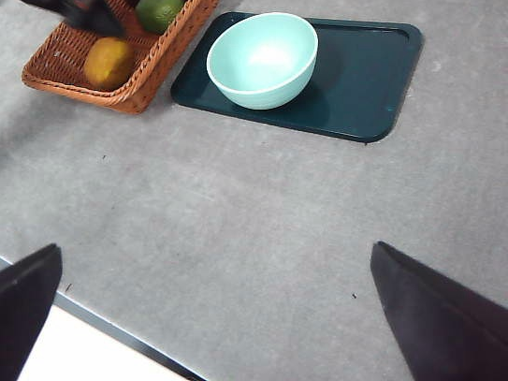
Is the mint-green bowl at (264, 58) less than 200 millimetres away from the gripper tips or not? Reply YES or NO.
NO

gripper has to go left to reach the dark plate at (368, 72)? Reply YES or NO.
NO

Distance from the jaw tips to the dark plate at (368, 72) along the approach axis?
Estimated 360 millimetres.

